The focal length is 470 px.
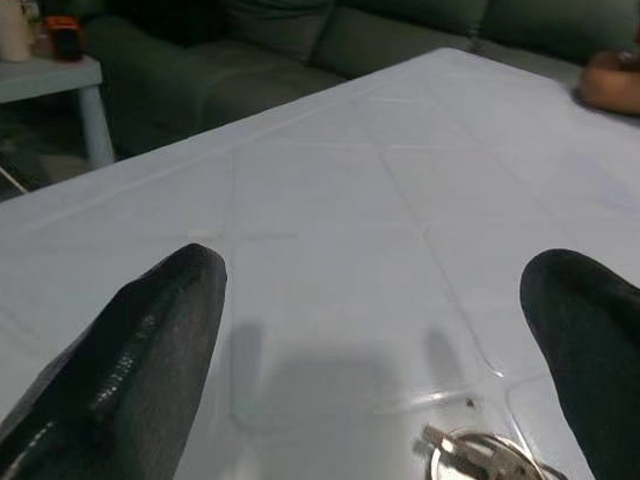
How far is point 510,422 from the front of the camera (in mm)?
191

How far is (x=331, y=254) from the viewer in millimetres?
263

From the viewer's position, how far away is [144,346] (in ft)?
0.213

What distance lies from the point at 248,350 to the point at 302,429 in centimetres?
4.2

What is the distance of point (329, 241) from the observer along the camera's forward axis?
0.898ft

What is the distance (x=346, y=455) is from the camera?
17.0cm

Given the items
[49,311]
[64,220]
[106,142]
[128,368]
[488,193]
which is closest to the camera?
[128,368]

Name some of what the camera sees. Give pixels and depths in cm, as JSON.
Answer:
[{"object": "keys", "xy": [493, 475], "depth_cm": 17.0}]

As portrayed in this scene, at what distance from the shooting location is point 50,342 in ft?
0.618

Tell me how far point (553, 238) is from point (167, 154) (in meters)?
0.271

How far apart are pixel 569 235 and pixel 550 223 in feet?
0.056

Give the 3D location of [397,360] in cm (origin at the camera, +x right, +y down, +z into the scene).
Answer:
(3.4, 5.4, 20.9)

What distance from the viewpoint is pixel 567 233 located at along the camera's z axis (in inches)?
12.94

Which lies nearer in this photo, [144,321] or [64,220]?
[144,321]

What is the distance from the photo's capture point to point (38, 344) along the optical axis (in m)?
0.187

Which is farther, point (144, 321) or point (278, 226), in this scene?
point (278, 226)

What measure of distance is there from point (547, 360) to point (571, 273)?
0.066 ft

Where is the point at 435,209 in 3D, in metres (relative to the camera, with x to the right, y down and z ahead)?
(0.080, -0.021, 0.325)
